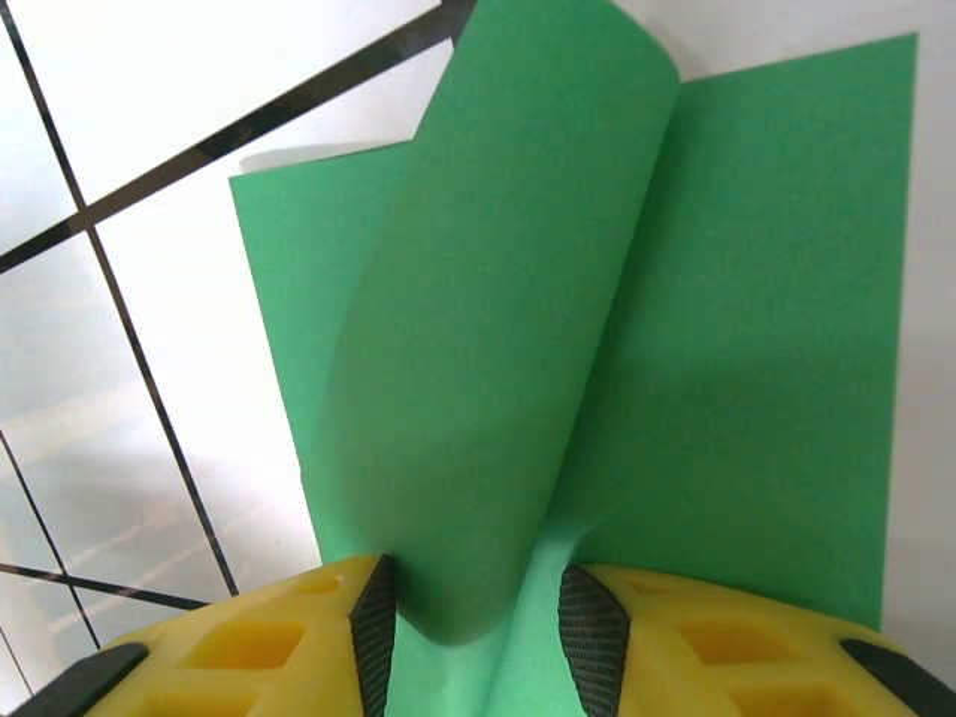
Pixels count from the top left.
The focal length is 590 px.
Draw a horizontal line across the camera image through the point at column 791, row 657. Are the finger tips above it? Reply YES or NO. YES.
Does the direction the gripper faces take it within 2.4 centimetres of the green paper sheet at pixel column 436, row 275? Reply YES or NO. NO.
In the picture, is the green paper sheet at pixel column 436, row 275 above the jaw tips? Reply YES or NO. YES.
